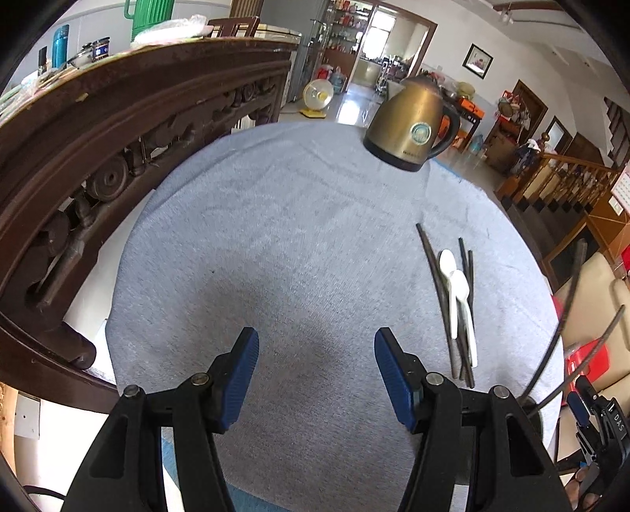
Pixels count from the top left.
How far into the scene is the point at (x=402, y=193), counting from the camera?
Looks like 419 millimeters.
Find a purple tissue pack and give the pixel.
I can't spot any purple tissue pack.
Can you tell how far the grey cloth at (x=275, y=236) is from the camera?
280 millimeters, roughly.
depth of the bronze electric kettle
Close to 410 millimeters.
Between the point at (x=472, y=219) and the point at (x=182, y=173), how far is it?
About 579 millimeters, straight-line.
